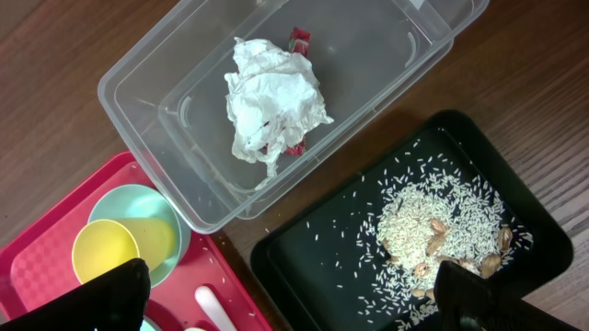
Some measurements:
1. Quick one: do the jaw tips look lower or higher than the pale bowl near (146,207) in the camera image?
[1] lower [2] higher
1
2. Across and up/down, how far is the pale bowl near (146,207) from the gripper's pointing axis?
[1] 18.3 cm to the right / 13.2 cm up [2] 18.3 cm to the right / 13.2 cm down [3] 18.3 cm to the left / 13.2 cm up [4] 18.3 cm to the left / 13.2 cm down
4
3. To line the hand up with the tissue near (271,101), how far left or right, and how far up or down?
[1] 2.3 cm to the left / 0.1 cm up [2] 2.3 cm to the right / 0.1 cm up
1
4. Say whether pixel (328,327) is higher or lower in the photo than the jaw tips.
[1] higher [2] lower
2
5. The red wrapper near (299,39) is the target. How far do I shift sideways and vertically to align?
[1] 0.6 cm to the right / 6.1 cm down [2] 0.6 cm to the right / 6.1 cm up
2
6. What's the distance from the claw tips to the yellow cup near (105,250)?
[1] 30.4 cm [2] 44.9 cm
1
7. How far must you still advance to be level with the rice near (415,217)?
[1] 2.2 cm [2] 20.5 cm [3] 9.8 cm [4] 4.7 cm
2
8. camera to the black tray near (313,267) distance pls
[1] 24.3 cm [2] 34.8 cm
2
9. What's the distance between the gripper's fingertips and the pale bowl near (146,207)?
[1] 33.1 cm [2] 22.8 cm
1
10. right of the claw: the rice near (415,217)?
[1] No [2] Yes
2
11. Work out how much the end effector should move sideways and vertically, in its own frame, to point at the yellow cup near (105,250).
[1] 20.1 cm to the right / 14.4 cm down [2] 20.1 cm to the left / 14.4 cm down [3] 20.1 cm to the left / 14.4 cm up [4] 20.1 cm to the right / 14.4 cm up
2
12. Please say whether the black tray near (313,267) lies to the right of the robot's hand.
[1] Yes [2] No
1
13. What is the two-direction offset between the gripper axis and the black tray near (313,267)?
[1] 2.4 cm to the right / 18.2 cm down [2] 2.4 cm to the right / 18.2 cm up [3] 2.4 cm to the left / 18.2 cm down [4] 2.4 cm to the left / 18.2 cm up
1
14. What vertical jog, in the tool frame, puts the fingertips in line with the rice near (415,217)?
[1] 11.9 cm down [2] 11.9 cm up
1
